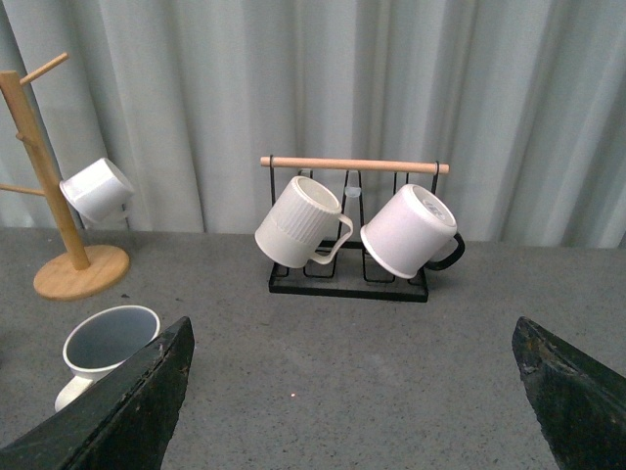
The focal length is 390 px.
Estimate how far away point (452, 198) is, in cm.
68.8
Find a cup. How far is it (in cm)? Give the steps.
Pixel: (294, 227)
Opposite edges: (281, 264), (331, 192)
Size in pixels = sqrt((331 - 281)^2 + (264 - 192)^2) = 88 px
True size: about 11.6 cm
Distance = focal length * true size / size in pixels = 390 * 11.6 / 88 = 51.4 cm
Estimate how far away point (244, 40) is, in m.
0.534
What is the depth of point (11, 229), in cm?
72.8
